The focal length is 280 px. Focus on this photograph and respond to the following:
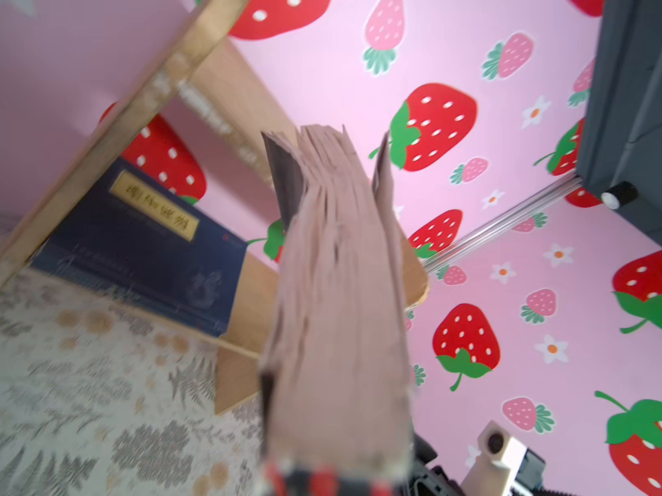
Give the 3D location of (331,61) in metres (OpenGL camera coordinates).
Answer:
(0.001, 0.265, -0.436)

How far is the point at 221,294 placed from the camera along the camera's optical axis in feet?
1.16

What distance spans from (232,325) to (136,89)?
0.994ft

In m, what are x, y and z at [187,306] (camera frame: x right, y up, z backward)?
(-0.161, -0.063, -0.310)

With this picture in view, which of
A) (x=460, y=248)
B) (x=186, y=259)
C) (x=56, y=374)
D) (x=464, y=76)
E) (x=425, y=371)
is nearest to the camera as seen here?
(x=186, y=259)

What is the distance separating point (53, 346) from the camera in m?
0.39

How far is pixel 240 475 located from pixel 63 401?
323 mm

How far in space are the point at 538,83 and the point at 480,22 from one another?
0.20 metres

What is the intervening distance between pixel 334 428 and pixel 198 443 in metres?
0.57

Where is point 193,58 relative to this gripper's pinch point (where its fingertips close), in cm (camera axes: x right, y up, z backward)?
(-8.1, 16.1, -7.9)

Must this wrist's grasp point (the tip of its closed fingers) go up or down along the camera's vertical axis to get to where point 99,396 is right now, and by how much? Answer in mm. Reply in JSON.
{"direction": "down", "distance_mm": 152}

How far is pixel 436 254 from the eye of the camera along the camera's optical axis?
2.906 ft

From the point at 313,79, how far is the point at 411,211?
39.6cm

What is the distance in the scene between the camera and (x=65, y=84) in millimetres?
368

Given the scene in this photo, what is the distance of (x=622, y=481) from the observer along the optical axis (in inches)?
19.99

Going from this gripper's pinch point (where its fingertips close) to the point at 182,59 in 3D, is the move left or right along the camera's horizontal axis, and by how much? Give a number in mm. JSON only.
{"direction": "left", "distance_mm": 87}

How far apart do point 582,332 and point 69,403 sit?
97.6cm

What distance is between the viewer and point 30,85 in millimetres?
358

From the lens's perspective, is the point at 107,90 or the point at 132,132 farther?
the point at 107,90

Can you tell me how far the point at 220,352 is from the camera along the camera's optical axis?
61.9cm

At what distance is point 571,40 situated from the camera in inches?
20.30

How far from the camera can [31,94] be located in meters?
0.36

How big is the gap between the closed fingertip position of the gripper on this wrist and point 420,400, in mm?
783

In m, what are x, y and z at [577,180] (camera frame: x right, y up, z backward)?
(0.677, 0.171, -0.770)

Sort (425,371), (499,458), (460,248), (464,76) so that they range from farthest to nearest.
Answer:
(460,248)
(425,371)
(464,76)
(499,458)

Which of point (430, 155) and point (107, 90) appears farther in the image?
point (430, 155)
